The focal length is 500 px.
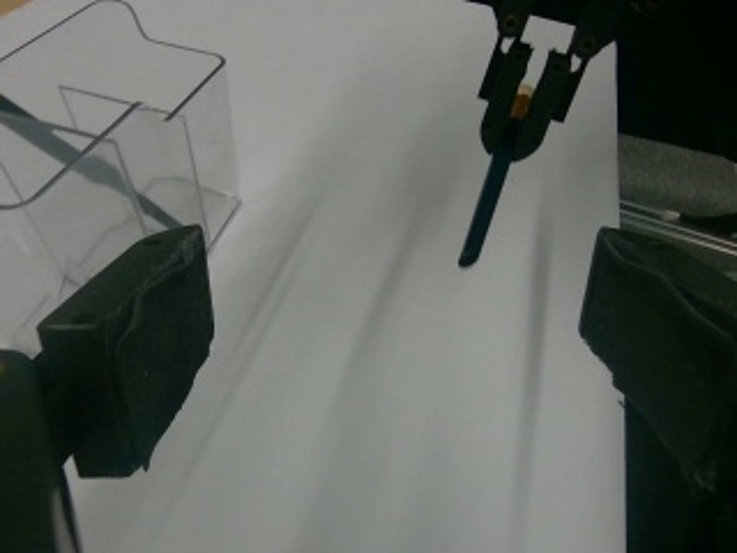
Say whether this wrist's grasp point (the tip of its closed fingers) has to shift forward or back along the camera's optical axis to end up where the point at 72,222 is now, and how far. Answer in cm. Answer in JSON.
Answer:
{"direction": "forward", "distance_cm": 5.0}

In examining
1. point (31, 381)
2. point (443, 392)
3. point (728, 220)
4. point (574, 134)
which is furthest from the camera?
point (728, 220)

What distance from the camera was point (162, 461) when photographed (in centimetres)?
19.5

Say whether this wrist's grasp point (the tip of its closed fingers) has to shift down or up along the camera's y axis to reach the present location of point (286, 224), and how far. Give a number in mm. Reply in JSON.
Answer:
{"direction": "up", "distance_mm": 25}

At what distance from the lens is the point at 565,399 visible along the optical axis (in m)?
0.228

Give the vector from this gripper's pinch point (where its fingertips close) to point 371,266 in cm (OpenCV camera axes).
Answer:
(-0.2, -0.1, 16.3)

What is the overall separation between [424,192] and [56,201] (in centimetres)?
21.2

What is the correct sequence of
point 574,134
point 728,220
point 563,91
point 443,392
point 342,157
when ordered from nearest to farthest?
point 563,91 < point 443,392 < point 342,157 < point 574,134 < point 728,220

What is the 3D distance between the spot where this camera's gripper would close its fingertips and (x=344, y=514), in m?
0.126

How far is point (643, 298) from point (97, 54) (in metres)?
0.243

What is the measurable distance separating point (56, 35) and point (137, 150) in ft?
0.251

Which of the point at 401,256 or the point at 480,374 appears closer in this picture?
the point at 480,374

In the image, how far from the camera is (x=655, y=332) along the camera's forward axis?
8.3 centimetres

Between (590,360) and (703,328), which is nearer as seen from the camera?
(703,328)

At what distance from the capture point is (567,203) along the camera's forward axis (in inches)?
12.55

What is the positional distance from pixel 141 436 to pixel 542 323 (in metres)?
0.218

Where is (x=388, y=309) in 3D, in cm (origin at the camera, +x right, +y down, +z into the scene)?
(1.0, 1.7, 25.3)

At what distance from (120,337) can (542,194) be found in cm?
29.8

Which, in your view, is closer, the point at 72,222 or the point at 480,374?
the point at 72,222

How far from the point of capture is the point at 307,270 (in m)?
0.265

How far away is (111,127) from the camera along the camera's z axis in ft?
0.540

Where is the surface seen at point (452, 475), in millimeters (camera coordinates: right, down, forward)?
(34, 81, 202)

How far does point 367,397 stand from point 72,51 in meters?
0.198

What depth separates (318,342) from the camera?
0.237 metres

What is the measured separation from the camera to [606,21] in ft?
0.579

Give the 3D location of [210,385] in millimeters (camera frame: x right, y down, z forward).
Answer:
(-69, 48, 218)

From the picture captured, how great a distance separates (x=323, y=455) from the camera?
7.99 inches
